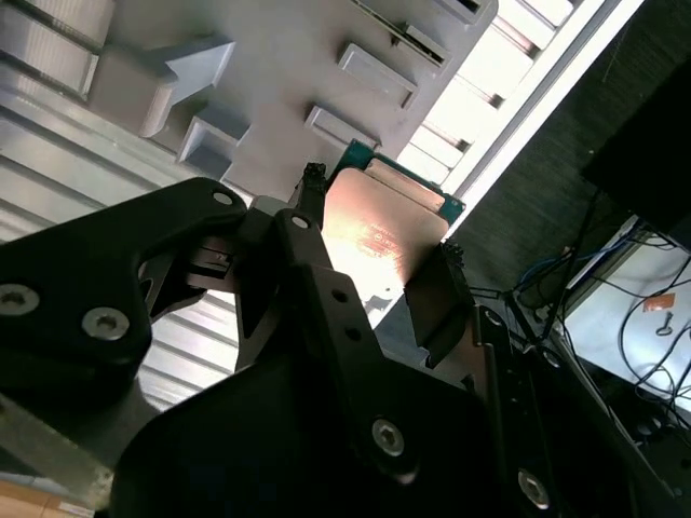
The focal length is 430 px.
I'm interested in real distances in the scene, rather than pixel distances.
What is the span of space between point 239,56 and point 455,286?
246 millimetres

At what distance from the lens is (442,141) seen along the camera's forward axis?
33.4 cm

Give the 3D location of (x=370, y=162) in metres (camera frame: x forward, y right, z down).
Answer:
(0.133, 0.008, -0.029)

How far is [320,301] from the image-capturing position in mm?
81

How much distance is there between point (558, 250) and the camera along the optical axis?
1.363m

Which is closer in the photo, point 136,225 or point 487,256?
point 136,225

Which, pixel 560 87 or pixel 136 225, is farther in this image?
pixel 560 87

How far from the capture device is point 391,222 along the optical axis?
142 mm

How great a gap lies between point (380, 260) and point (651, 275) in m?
1.402

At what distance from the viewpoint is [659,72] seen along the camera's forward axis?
1.087 m

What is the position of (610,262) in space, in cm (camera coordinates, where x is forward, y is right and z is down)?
(121.7, 76.5, 1.6)

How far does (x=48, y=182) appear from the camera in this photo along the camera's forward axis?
1.143 feet

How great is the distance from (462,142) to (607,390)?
5.399 feet

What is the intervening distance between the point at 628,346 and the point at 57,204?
159.7 centimetres

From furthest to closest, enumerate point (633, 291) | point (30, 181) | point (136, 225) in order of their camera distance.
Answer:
point (633, 291)
point (30, 181)
point (136, 225)

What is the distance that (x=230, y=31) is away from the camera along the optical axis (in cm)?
28.8

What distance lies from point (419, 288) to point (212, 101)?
23.8cm

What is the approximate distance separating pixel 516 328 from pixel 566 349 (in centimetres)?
14.4

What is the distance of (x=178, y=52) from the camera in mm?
208

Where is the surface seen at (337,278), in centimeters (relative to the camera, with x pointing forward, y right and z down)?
(9.1, -0.1, 0.5)

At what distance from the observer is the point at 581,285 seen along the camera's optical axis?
4.170 ft

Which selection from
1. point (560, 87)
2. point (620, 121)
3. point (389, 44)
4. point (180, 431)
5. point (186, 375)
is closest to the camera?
point (180, 431)

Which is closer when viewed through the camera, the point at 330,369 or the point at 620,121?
the point at 330,369
